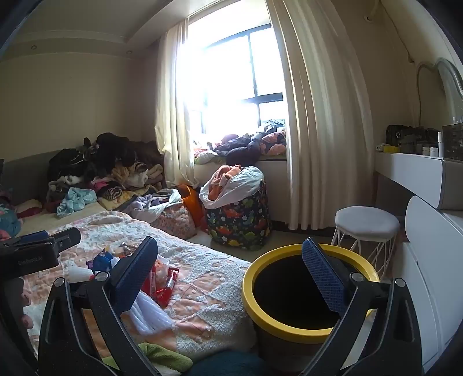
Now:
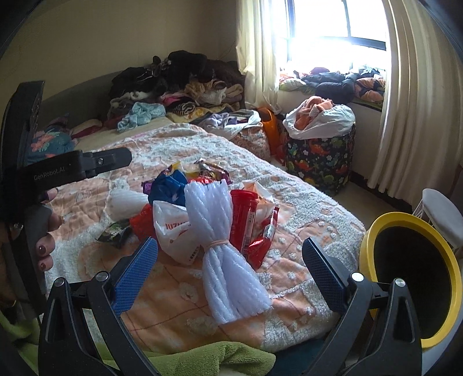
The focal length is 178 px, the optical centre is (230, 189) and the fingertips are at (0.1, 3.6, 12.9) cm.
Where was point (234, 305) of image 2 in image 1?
[149, 324]
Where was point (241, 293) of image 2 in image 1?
[152, 317]
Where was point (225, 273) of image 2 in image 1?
[140, 306]
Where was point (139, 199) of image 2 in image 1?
[86, 272]
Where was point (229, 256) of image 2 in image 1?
[141, 296]
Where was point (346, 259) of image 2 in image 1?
[236, 292]
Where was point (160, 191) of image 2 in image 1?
[98, 266]
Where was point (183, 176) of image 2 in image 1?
[111, 256]
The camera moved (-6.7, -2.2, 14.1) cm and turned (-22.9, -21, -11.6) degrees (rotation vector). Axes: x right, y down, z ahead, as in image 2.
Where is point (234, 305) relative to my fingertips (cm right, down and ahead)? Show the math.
Same point in image 1: (149, 324)
Lens distortion: too large to triangulate
Estimated depth ≈ 13.6 cm
Right of the camera ≈ 0.3 cm
Down from the camera ≈ 10.4 cm
Offset = (right, down, depth) - fingertips = (0.3, 10.4, 13.6) - (0.1, 3.6, 12.9) = (0.2, 6.8, 0.7) cm
Between the fingers? no
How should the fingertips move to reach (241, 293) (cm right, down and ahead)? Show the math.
Same point in image 1: (152, 317)
Lens distortion: too large to triangulate
Estimated depth ≈ 14.2 cm
Right of the camera ≈ 1.0 cm
Down from the camera ≈ 9.5 cm
Offset = (right, down, depth) - fingertips = (1.0, 9.5, 14.2) - (0.1, 3.6, 12.9) = (0.9, 5.9, 1.3) cm
Between the fingers? no
